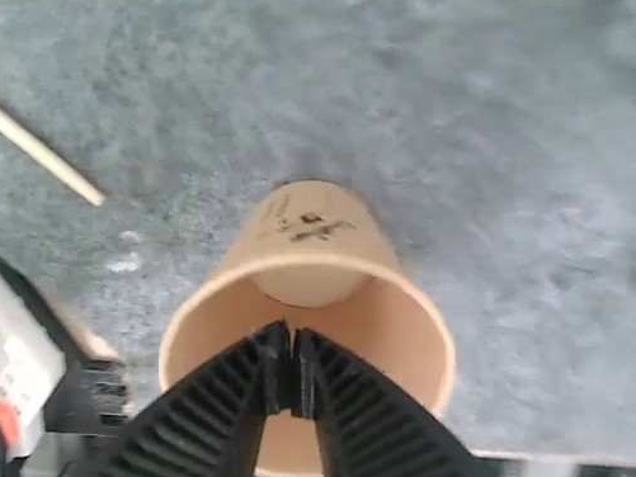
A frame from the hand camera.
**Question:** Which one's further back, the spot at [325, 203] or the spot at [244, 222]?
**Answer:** the spot at [244, 222]

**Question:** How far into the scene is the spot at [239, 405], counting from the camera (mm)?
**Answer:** around 105 millimeters

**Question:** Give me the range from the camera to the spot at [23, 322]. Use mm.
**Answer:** around 230 millimeters

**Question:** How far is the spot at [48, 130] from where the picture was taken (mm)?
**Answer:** around 207 millimeters

